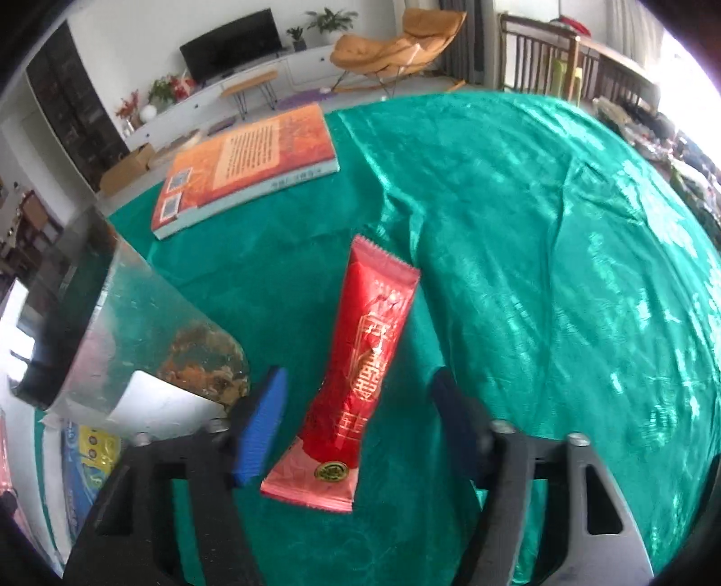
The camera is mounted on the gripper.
> Between the red foil packet seen at 374,316 and the spot at 482,499, what's the distance? No need to be exact.
102 millimetres
> Using depth, how far is the spot at 419,411 from the orange book seen at 253,158? No need to be exact.
266 millimetres
> What is the direct line distance between the spot at 484,215 and the spot at 467,174? No need to be exact.
55 millimetres
> Find the depth of the orange book seen at 253,158. No need to be exact.
243 millimetres
